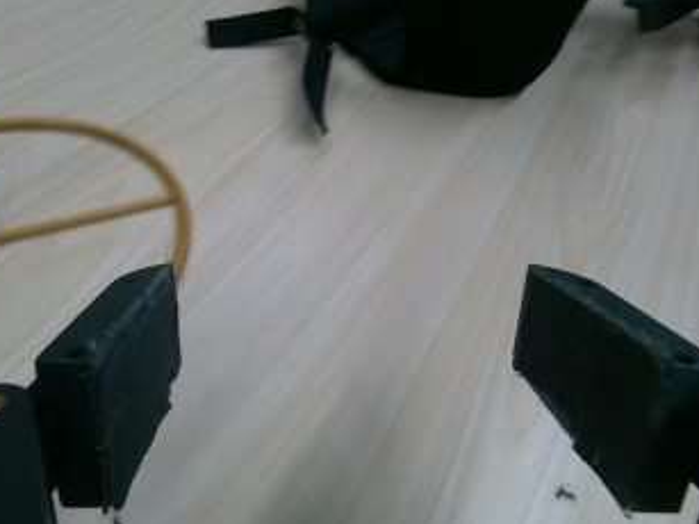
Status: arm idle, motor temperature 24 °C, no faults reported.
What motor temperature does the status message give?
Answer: The motor temperature is 24 °C.
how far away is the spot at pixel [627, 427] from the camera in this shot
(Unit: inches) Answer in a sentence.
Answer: The spot at pixel [627, 427] lies at roughly 3.0 inches from the camera.
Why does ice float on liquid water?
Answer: Ice floats because it is less dense than liquid water.
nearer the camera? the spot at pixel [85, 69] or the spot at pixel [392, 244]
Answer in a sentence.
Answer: Between the spot at pixel [392, 244] and the spot at pixel [85, 69], the nearer to the camera turns out to be the spot at pixel [392, 244].
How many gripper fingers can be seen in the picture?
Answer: Two gripper fingers can be seen.
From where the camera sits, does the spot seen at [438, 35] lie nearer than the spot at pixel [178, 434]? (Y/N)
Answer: N
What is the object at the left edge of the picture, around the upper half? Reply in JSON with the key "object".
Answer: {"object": "a thin yellow-brown curved loop with a straight bar joined to it"}
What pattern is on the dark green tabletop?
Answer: It's pale, not dark green, with a wood grain.
